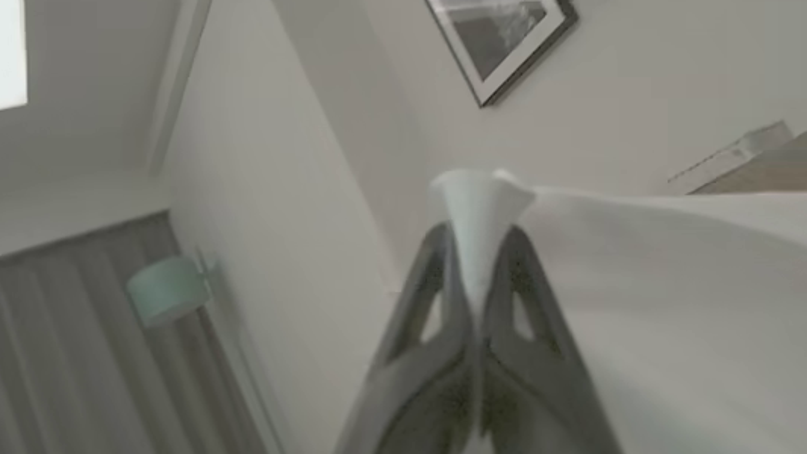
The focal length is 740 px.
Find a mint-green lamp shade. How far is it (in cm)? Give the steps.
Position in the image: (167, 289)
Endpoints: (134, 304), (202, 275)
Size in pixels = √((202 − 134)² + (304 − 275)²) = 74 px
True size ≈ 28.4 cm
Depth = focal length × true size / size in pixels = 740 × 28.4 / 74 = 284.0 cm
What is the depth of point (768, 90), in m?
1.306
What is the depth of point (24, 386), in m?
3.069
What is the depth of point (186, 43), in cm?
264.4
